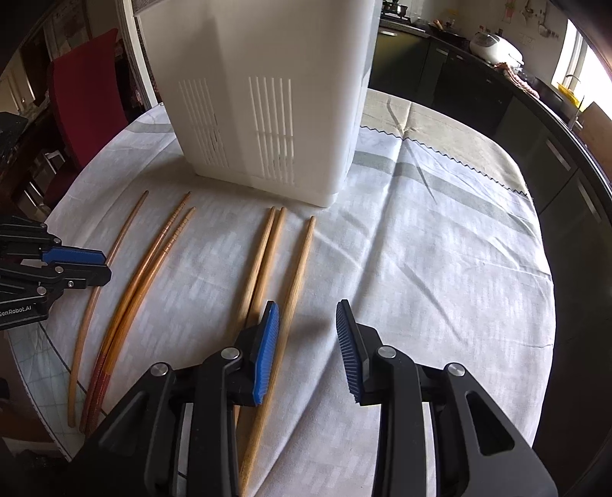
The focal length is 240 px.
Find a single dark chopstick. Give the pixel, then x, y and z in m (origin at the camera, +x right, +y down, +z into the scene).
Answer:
(119, 239), at (-0.160, -0.011, 0.158)

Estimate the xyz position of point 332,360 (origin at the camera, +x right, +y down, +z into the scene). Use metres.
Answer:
(0.016, 0.061, 0.122)

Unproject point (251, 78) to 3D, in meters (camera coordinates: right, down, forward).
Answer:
(-0.027, -0.088, 0.094)

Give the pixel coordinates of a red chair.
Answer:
[84,84]

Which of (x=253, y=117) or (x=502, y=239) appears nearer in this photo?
(x=253, y=117)

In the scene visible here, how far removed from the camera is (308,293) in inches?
5.56

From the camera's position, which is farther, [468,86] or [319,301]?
[468,86]

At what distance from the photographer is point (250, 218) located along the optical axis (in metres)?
0.168

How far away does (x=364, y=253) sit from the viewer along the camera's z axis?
15.5cm

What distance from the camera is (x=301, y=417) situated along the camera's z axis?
0.106 metres

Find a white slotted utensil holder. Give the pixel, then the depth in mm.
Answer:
(260, 115), 114 mm

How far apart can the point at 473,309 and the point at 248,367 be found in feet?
0.502

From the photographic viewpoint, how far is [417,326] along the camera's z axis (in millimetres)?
130

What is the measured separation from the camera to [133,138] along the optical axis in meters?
0.241

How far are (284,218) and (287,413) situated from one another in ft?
0.418

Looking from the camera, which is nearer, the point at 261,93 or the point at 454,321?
the point at 261,93

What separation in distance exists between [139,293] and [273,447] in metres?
0.133

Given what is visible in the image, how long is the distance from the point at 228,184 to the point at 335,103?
0.120 metres

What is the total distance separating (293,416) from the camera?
10.6 cm

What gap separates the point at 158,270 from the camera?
14.7 cm
